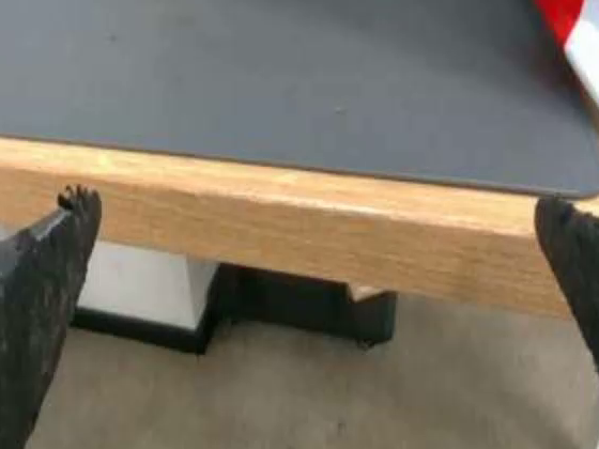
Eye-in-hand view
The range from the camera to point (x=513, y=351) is 120.5 cm.
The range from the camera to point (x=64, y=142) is 21.4 cm.
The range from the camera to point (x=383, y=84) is 23.5 cm.
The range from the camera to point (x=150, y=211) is 20.0 cm.
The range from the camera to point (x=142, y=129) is 21.6 cm.
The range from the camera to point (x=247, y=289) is 127.1 cm.
